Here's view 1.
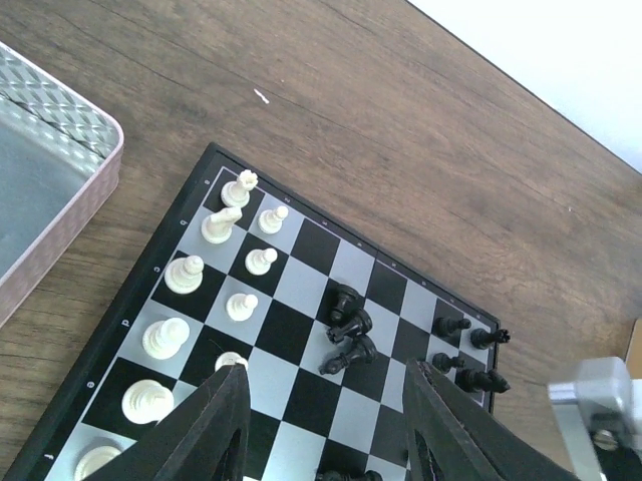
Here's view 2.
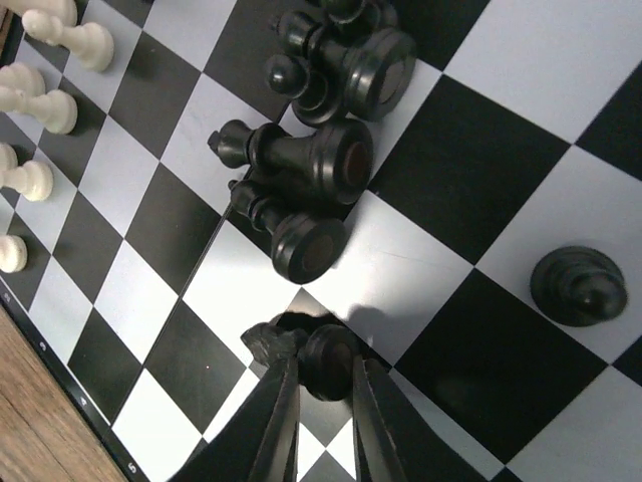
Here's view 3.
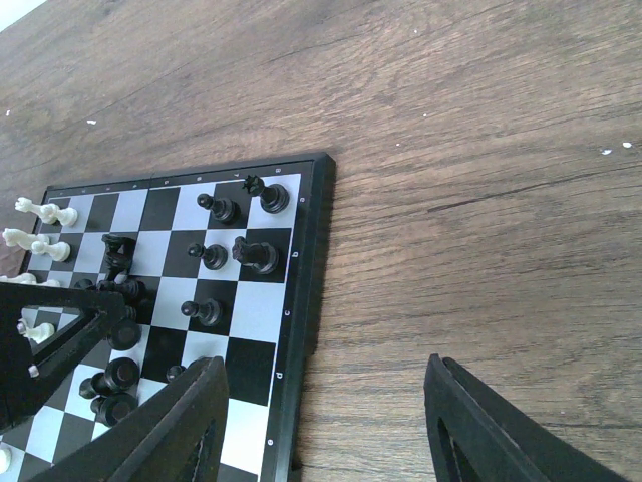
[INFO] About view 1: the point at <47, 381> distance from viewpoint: 189 millimetres
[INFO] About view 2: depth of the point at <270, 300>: 112 millimetres
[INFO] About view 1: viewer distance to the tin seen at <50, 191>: 214 millimetres
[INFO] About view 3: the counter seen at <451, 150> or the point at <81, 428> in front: The counter seen at <451, 150>
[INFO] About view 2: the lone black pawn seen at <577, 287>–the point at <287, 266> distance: 55 millimetres
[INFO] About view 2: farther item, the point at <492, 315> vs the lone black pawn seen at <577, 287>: The point at <492, 315>
